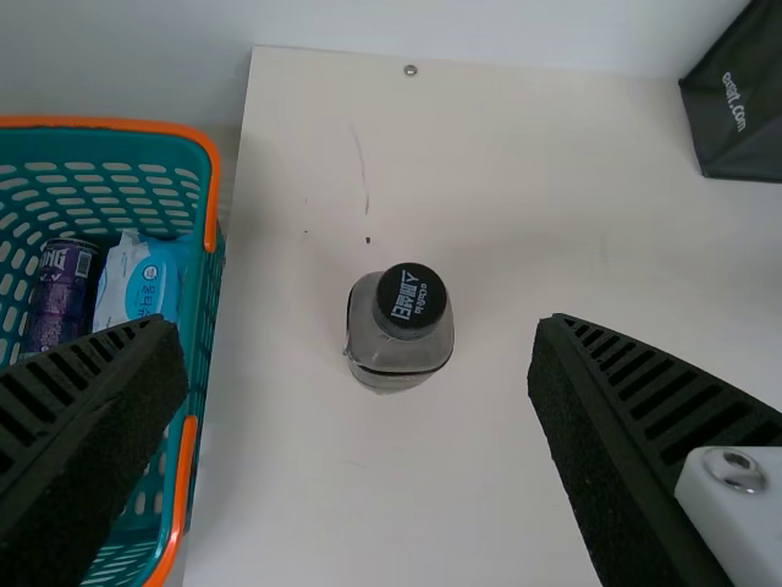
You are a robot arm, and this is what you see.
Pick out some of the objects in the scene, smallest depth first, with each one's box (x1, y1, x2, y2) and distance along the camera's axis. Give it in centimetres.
clear bottle with black cap: [345, 263, 455, 394], 24.4 cm
teal plastic basket: [0, 117, 224, 587], 46.3 cm
purple can: [18, 238, 100, 360], 48.2 cm
blue and white package: [93, 231, 191, 331], 50.7 cm

